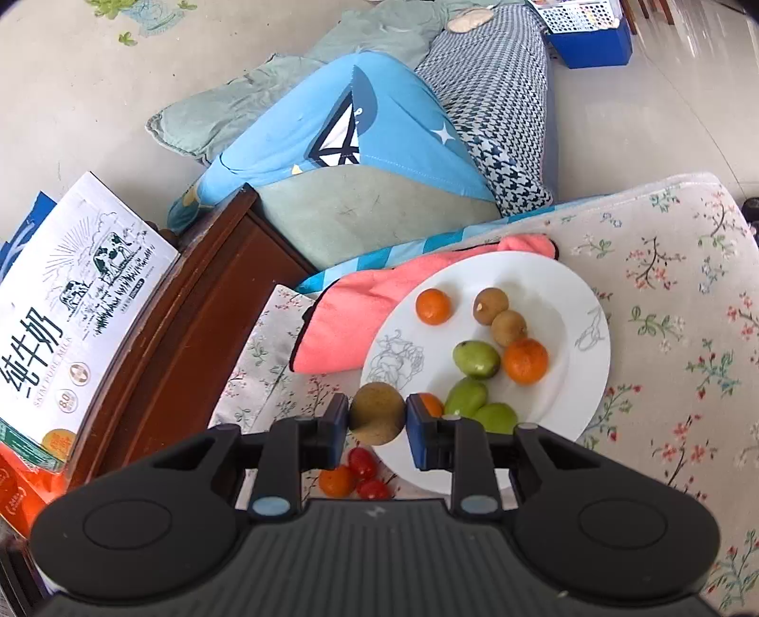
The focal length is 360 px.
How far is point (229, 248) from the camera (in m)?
0.471
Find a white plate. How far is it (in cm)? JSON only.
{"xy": [536, 275], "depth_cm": 26.6}
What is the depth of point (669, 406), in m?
0.158
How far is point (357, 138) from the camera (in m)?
0.347
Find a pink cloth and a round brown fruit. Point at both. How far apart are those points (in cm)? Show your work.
Pink cloth: at (351, 309), depth ≈ 37.5 cm
Round brown fruit: at (375, 404), depth ≈ 13.0 cm
Difference across the image ≈ 4.9 cm
Depth difference = 37.5 − 13.0 = 24.5 cm
Distance = √(difference across the image² + depth difference²) = √(4.9² + 24.5²) = 25.0 cm
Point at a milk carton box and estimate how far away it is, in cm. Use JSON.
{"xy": [71, 304], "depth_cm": 33.4}
